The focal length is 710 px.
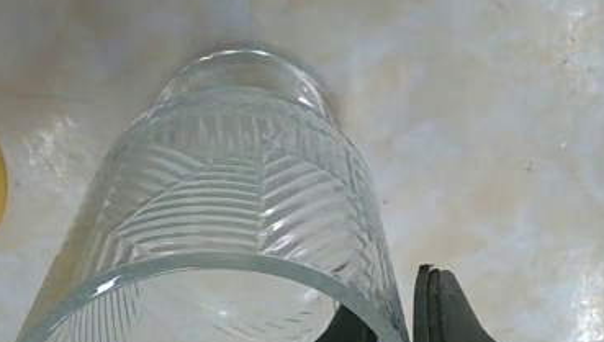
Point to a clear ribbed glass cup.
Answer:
(226, 213)

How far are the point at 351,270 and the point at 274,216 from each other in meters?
0.015

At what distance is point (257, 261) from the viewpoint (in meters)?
0.107

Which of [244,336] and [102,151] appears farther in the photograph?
[102,151]

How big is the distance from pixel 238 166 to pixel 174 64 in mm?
90

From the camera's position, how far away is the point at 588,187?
231 millimetres

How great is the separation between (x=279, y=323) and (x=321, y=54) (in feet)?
0.283

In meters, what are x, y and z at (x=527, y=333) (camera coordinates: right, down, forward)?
(0.087, 0.062, 0.261)

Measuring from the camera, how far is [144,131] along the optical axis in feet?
0.477

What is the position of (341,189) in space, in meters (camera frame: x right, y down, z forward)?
(0.008, 0.003, 0.137)

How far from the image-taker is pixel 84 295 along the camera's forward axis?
106 millimetres

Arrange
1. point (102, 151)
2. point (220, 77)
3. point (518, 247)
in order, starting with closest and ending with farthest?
point (220, 77), point (102, 151), point (518, 247)

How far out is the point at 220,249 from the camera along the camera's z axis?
10.8 cm

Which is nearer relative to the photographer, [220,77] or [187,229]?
[187,229]

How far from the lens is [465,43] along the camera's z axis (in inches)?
8.16

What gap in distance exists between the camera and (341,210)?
0.427ft

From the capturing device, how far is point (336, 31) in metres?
0.206

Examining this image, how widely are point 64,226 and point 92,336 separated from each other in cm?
10.6
